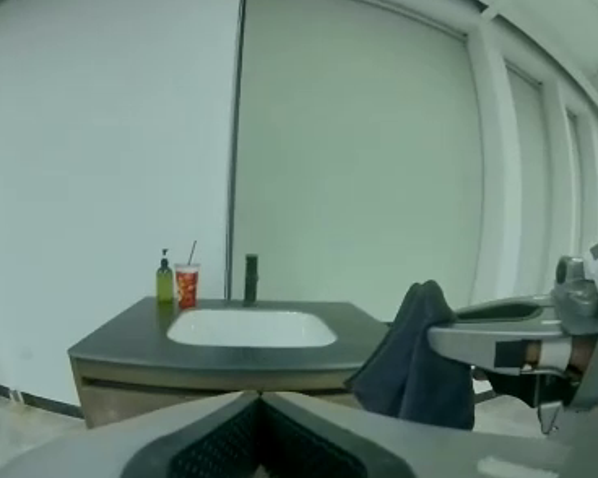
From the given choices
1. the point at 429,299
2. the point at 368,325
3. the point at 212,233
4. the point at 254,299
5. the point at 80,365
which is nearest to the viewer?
the point at 429,299

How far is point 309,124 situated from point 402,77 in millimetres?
659

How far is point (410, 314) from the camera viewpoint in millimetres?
194

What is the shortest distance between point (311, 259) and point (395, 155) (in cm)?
70.3

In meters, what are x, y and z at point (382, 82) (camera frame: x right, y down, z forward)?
(0.472, -0.849, 1.241)

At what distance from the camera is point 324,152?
3.856 feet

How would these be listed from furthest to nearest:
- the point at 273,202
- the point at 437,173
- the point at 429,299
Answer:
the point at 437,173 → the point at 273,202 → the point at 429,299

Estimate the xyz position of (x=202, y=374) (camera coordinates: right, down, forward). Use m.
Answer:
(-0.179, 0.259, 0.394)

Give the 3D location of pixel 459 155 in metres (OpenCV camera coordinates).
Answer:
(0.955, -0.509, 1.364)

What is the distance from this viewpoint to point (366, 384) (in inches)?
7.26

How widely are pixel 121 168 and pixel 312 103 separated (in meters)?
0.919

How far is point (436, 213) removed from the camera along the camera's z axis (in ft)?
4.369

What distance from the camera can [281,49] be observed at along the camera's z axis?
1117 mm

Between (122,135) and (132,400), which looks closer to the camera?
(132,400)

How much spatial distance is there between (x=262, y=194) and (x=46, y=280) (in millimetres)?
1065

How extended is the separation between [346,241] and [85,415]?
119.1 centimetres

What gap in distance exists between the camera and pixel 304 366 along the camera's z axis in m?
0.429

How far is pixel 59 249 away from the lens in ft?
2.378

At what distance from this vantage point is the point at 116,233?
797 mm

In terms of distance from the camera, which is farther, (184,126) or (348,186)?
(348,186)

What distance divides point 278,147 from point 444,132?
3.219ft

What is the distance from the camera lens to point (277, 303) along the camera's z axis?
0.795m

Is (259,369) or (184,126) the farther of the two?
(184,126)
